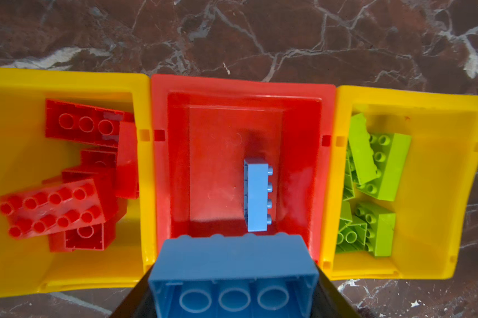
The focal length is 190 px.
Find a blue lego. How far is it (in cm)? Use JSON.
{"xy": [257, 169], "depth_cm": 17.3}
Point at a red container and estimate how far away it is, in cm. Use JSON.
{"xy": [222, 121], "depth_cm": 19.5}
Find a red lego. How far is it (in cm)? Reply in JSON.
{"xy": [83, 123], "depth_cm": 16.6}
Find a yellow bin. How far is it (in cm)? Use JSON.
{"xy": [445, 121], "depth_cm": 15.4}
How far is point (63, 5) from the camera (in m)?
0.17
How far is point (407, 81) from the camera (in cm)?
20.7
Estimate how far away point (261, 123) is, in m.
0.20
